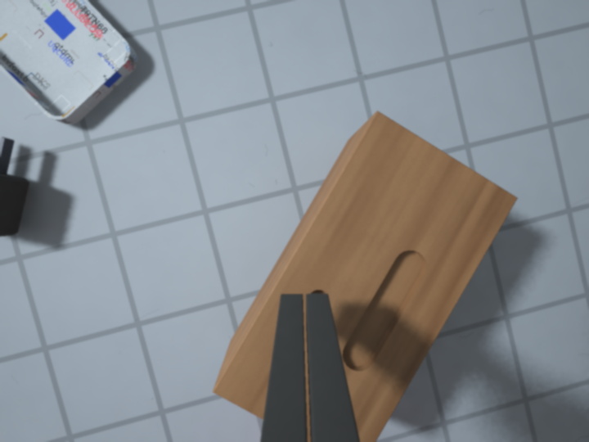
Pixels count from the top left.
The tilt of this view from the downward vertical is 3 deg.
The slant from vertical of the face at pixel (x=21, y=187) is 2 deg.
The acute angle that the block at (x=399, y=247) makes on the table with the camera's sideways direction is 60 deg.
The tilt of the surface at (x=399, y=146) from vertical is 90 deg.
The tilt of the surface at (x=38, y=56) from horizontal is 0 deg.
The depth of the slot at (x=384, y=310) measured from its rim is 4mm.
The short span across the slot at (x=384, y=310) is 13mm.
